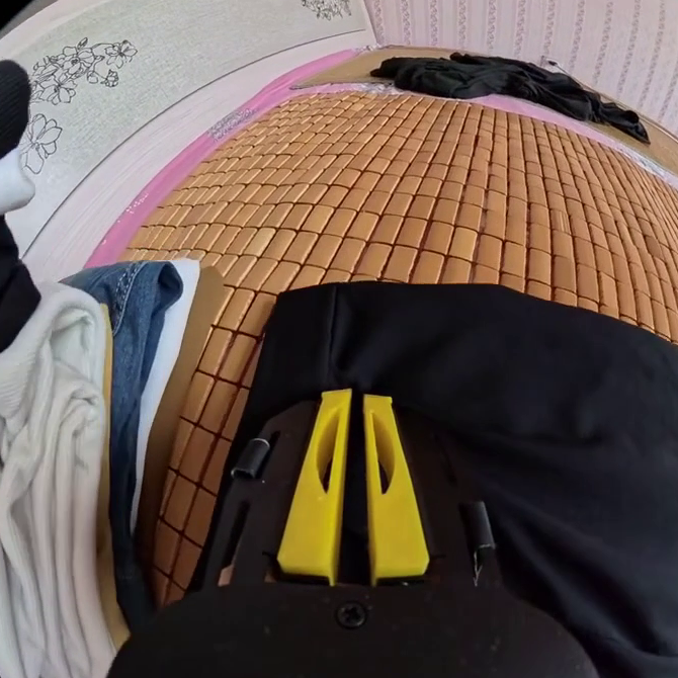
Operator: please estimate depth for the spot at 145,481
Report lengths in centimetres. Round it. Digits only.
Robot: 17
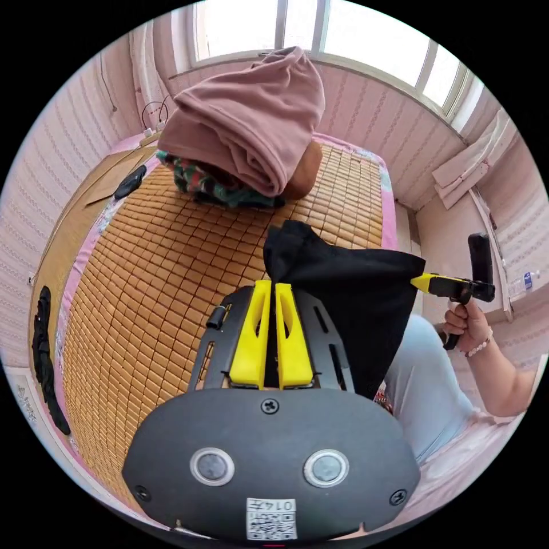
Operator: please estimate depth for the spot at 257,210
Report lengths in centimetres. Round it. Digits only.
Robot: 38
